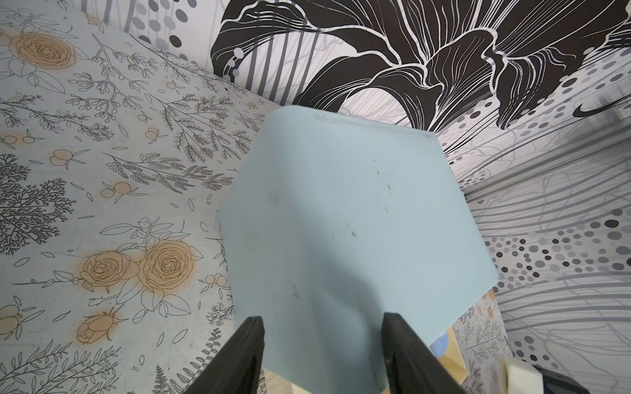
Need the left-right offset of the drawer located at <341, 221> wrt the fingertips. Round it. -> 0.01 m to the right
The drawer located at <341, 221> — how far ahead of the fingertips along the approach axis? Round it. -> 0.03 m
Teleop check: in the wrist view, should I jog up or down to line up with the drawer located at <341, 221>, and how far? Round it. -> 0.03 m up
